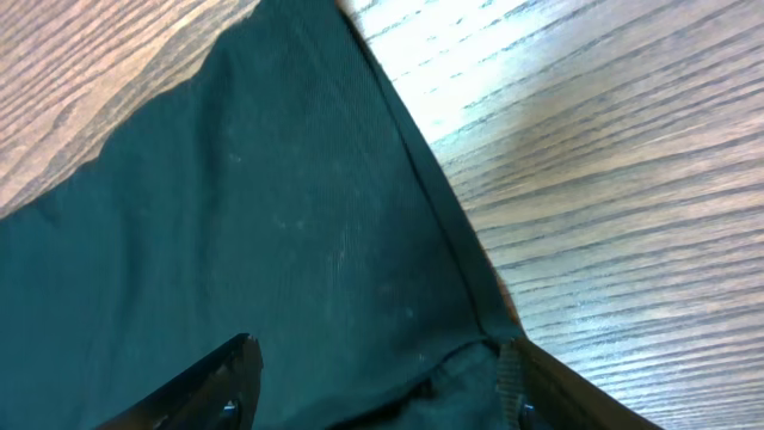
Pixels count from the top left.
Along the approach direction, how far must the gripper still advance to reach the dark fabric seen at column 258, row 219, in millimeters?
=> 102
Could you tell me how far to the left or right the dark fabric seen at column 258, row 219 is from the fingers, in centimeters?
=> left: 6.0
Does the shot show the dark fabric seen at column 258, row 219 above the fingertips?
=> yes
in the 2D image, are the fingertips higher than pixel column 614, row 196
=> no
